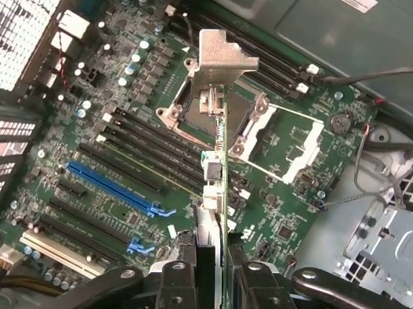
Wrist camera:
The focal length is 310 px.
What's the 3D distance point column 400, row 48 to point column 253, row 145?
approx. 136 mm

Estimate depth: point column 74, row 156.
approx. 299 mm

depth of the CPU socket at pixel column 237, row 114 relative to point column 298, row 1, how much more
approx. 70 mm

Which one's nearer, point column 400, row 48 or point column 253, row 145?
point column 400, row 48

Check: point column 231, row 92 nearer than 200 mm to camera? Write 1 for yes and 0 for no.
0

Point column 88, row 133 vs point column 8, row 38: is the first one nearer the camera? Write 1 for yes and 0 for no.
0

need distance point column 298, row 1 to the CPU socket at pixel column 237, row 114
approx. 112 mm

